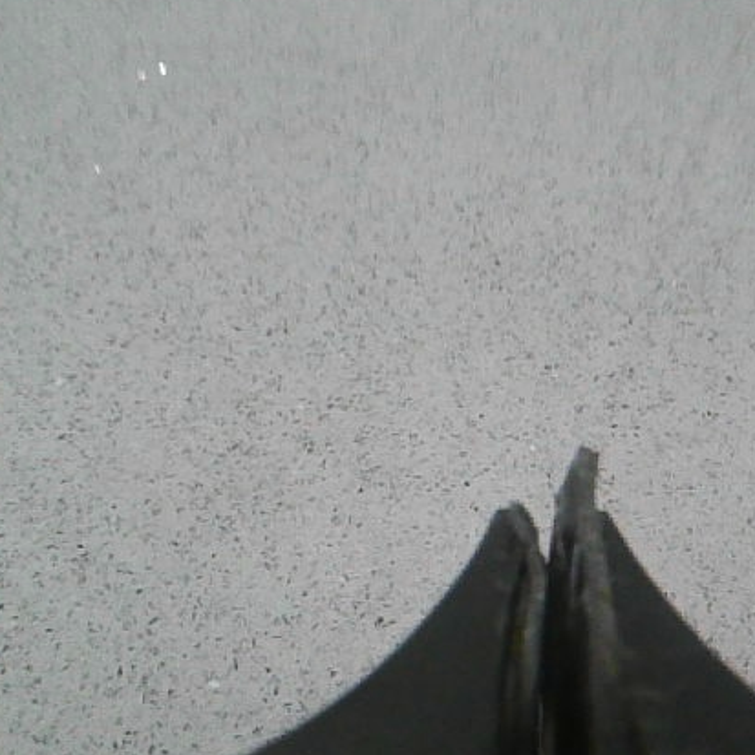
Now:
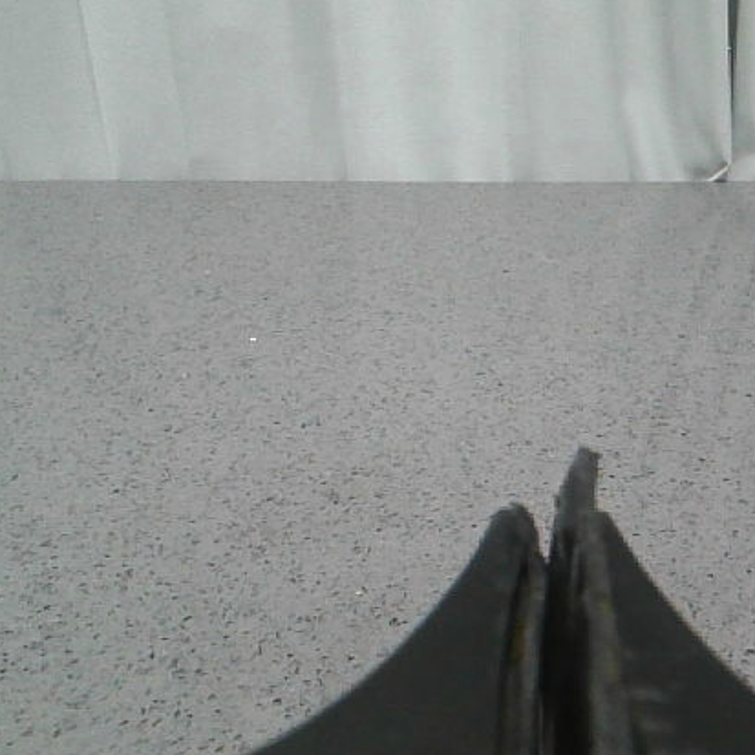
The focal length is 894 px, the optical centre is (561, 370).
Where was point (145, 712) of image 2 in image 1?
[118, 748]
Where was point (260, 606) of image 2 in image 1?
[232, 602]
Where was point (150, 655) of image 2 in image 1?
[117, 671]
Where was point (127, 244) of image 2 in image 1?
[42, 34]
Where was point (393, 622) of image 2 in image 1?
[379, 623]
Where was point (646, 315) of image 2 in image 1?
[674, 144]
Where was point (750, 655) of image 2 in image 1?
out of view
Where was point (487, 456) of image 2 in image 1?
[481, 377]
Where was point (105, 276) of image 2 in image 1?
[20, 92]
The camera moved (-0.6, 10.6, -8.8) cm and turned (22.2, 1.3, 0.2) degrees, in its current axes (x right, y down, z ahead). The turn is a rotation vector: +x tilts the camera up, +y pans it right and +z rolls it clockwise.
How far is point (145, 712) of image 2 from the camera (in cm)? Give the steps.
Same point in image 1: (118, 748)
Lens distortion: small
Without the rotation = (118, 748) rotated by (-22.2, -1.3, -0.2) degrees = (-47, 1281)
Shift in y = 1281 − 712 = 569 px
Pixels from centre = 1281 − 370 = 911 px
Depth = (focal length × move down − pixels from centre × move ahead) / shift = (894 × 10.6 − 911 × (-8.8)) / 569 = (9476.4 − (-8016.8)) / 569 = 17493.2 / 569 = 30.7 cm
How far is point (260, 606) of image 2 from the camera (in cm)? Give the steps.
Same point in image 1: (232, 602)
Lens distortion: small
Without the rotation = (232, 602) rotated by (-22.2, -1.3, -0.2) degrees = (138, 1044)
Shift in y = 1044 − 606 = 438 px
Pixels from centre = 1044 − 370 = 674 px
Depth = (focal length × move down − pixels from centre × move ahead) / shift = (894 × 10.6 − 674 × (-8.8)) / 438 = (9476.4 − (-5931.2)) / 438 = 15407.6 / 438 = 35.2 cm
